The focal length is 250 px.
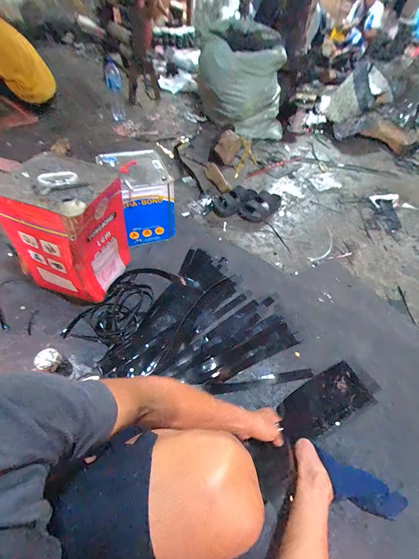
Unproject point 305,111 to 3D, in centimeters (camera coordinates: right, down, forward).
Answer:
(70.5, -122.5, 180.5)

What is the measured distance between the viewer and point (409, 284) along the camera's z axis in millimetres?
1046

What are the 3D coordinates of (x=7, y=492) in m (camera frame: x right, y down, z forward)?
(-0.136, 0.143, 0.166)

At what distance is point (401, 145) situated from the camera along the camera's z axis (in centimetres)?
174.8

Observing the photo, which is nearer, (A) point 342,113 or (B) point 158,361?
(B) point 158,361

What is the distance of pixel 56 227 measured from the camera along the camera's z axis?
57.4cm

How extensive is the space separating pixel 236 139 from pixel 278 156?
340 millimetres

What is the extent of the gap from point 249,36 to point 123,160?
1.33 meters

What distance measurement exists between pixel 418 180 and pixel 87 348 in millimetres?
2011

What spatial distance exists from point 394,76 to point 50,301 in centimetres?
250.5

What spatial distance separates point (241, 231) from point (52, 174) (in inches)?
29.20

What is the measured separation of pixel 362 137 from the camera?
5.826 ft

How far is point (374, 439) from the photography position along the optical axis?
663 millimetres

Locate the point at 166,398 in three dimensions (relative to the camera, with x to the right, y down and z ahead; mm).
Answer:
(-72, 197, 411)

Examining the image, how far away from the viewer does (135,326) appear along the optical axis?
78.6cm

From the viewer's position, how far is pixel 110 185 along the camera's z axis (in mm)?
655

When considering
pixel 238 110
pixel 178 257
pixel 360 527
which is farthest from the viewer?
pixel 238 110

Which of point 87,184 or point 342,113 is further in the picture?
point 342,113

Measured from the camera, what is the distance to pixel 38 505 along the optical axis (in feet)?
0.58

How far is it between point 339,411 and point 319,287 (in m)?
0.43

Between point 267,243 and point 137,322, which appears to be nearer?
point 137,322

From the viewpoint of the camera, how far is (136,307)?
2.720ft

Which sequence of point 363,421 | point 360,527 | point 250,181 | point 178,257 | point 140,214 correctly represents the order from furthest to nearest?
point 250,181 → point 178,257 → point 140,214 → point 363,421 → point 360,527
